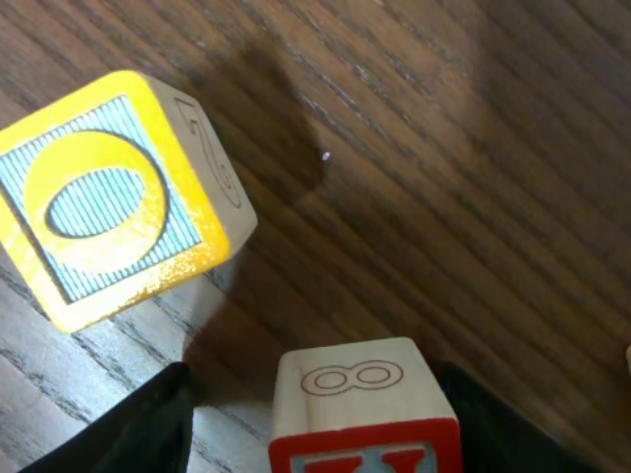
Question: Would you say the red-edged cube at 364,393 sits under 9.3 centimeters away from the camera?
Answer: Yes.

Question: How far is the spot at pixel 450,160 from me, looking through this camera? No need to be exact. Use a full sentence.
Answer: The camera is separated from the spot at pixel 450,160 by 9 centimeters.

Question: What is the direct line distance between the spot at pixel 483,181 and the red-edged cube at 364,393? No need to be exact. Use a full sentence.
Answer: The spot at pixel 483,181 and the red-edged cube at 364,393 are 5 centimeters apart.

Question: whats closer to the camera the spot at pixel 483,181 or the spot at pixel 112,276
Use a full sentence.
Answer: Comparing the spot at pixel 483,181 with the spot at pixel 112,276, the nearer to the camera is the spot at pixel 112,276.

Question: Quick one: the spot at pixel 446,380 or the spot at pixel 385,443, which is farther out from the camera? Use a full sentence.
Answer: Looking at the spot at pixel 385,443 and the spot at pixel 446,380, the one further back is the spot at pixel 446,380.

